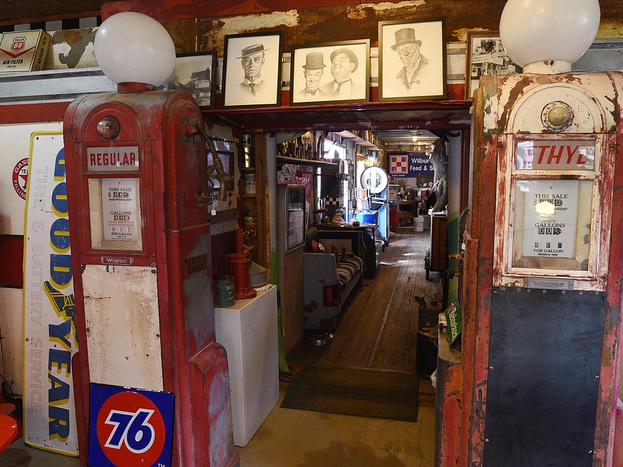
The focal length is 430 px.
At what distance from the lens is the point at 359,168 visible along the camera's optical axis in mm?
12022

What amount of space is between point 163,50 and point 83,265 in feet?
4.16

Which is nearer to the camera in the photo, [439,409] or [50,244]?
[439,409]

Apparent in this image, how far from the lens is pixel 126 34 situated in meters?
2.24

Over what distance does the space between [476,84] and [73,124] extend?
7.42ft

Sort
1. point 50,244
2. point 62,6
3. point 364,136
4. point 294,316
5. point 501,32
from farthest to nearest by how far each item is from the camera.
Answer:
point 364,136, point 294,316, point 62,6, point 50,244, point 501,32

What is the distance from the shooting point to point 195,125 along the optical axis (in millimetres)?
2396

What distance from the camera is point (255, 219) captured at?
3921 millimetres

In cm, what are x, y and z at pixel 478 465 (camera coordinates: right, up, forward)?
(73, -101, 187)

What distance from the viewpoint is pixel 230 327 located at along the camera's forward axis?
2922 millimetres

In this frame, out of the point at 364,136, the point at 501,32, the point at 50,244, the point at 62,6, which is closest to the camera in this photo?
the point at 501,32

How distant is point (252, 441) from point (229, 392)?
0.64 meters

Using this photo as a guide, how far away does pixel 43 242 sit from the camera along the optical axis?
294 cm

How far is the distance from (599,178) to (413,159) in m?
14.9

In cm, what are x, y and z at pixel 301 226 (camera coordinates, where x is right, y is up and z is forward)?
(-12, 8, 503)

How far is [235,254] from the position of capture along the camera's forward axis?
3.18m

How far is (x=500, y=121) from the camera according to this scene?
1.72 metres

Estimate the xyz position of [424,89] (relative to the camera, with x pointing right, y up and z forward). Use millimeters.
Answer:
(664, 845, 2486)

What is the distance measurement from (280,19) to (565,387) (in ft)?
8.45

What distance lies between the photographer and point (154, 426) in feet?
7.64

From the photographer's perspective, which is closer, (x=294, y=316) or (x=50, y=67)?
(x=50, y=67)

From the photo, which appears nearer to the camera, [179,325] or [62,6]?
[179,325]

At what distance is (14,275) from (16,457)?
1291 millimetres
